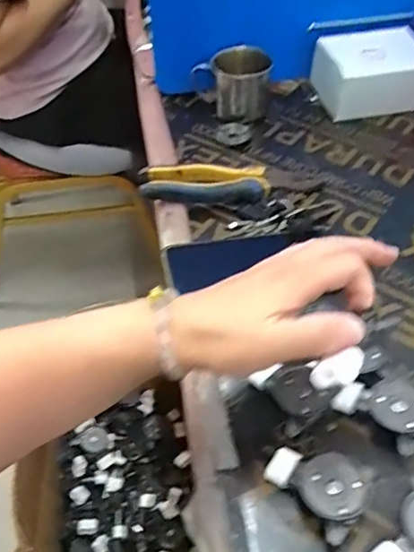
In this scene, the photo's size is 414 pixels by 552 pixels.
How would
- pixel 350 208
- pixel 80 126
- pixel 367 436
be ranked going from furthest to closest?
1. pixel 80 126
2. pixel 350 208
3. pixel 367 436

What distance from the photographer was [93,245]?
1.593 meters

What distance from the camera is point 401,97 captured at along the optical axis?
66.9 cm

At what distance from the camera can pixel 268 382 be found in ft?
1.338

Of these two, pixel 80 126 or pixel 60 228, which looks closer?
pixel 80 126

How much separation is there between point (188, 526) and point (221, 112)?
0.507 meters

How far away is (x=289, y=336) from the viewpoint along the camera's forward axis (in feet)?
0.967

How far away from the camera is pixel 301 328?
0.962ft

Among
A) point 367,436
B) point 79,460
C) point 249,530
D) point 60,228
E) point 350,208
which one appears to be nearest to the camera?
point 249,530

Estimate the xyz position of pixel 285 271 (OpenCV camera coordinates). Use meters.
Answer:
(0.049, -0.002, 0.328)

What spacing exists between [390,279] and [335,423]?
0.167 m

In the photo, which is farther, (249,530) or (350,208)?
(350,208)

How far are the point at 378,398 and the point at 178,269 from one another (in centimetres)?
22.6

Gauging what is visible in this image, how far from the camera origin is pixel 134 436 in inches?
31.46

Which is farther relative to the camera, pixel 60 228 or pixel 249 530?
pixel 60 228

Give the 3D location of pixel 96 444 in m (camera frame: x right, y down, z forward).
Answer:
(-0.169, 0.256, 0.777)

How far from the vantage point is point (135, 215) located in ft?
5.037

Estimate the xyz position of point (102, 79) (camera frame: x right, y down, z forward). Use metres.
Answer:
(-0.210, -0.393, 1.058)

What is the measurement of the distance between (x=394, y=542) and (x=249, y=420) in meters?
0.135

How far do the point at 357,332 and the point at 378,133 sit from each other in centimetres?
42.9

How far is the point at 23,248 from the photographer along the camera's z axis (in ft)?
5.109

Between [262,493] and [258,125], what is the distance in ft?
1.508

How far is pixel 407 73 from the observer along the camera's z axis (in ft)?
2.114
